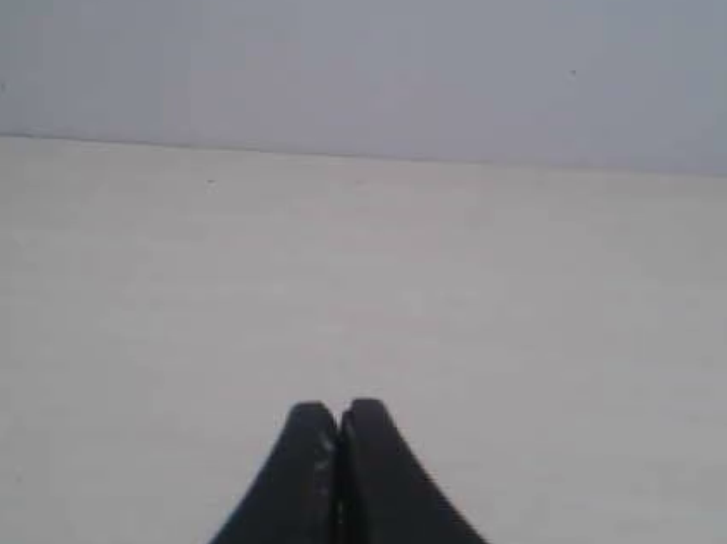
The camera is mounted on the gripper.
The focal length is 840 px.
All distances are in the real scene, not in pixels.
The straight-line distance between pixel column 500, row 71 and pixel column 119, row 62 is 29.9 cm.
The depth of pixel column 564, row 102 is 64.8 cm.
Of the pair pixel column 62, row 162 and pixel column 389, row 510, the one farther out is pixel column 62, row 162.
